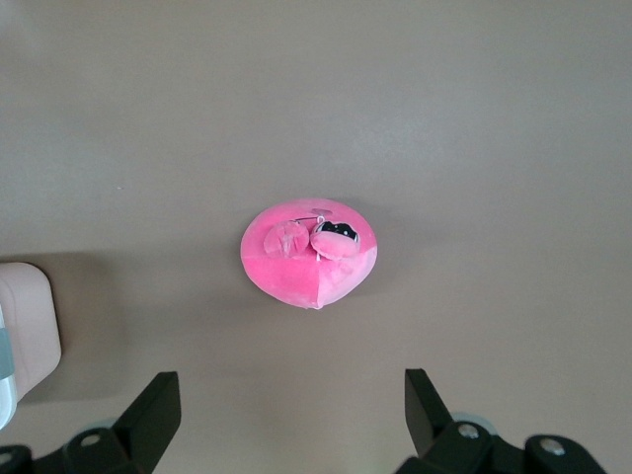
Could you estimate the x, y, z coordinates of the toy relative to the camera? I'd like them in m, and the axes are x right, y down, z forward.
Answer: (-0.010, 0.017, 0.448)
